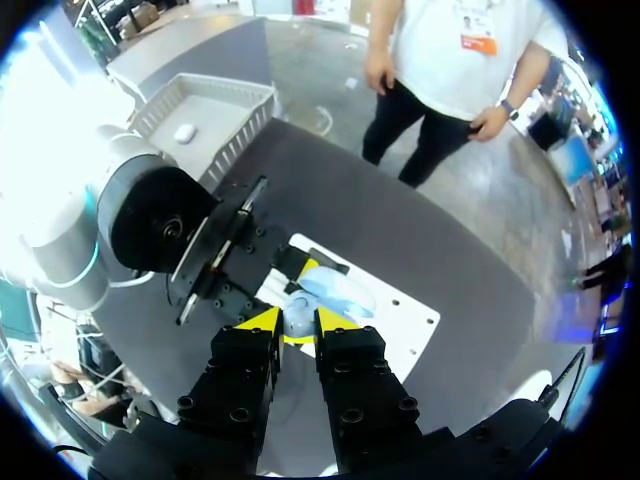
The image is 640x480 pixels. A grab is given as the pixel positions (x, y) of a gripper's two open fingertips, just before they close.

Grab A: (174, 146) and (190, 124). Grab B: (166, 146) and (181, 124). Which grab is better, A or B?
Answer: A

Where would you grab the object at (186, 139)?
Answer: [[174, 145], [199, 125]]

